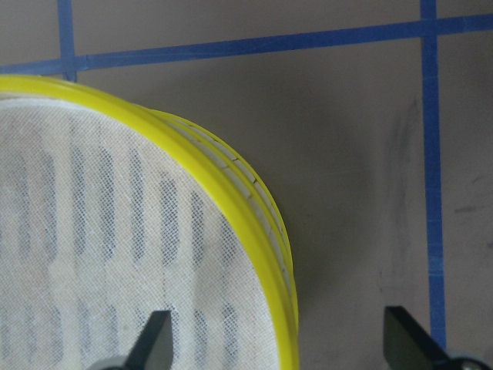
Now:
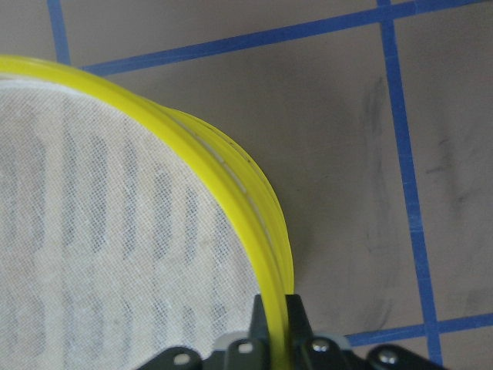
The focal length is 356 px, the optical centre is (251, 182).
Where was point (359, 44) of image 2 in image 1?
[395, 59]
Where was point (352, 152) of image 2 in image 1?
[374, 179]
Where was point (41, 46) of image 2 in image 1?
[44, 28]
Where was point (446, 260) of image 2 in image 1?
[465, 310]
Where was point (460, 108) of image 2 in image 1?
out of view
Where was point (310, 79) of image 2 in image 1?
[336, 94]
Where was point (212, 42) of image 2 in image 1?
[231, 42]
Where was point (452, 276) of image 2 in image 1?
[470, 329]
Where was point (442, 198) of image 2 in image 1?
[469, 242]
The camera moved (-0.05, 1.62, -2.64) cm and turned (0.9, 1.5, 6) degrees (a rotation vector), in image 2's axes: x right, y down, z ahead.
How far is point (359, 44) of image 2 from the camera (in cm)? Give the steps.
Same point in image 1: (395, 59)
Lens distortion: small
With the camera's turn undone = (395, 59) rotated by (-0.9, -1.5, -6) degrees = (370, 53)
Parallax in x = 370 - 359 = 11 px
Pixels from centre = 370 - 251 = 119 px
Depth = (focal length × move right - pixels from centre × move ahead) / parallax = (356 × (-0.05) - 119 × (-2.64)) / 11 = (-17.8 - (-314.16)) / 11 = 296.36 / 11 = 26.9 cm
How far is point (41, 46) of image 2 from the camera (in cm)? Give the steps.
Same point in image 1: (44, 28)
Lens distortion: small
With the camera's turn undone = (44, 28) rotated by (-0.9, -1.5, -6) degrees = (18, 55)
Parallax in x = 18 - 41 = -23 px
Pixels from centre = 18 - 251 = -233 px
Depth = (focal length × move right - pixels from centre × move ahead) / parallax = (356 × (-0.05) - (-233) × (-2.64)) / (-23) = (-17.8 - 615.12) / (-23) = -632.92 / (-23) = 27.5 cm
